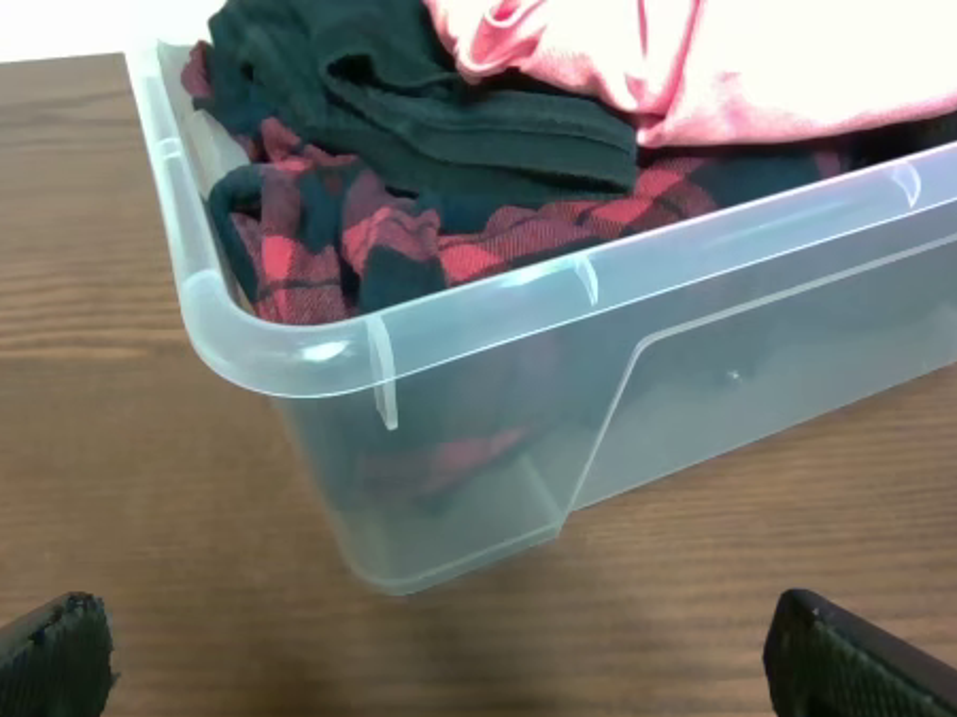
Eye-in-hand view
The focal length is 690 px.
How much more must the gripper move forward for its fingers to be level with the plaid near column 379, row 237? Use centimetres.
approximately 8.1 cm
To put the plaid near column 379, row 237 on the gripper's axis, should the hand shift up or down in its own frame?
up
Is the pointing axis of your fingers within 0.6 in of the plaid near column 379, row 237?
no
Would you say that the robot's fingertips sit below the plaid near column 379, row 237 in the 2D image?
yes
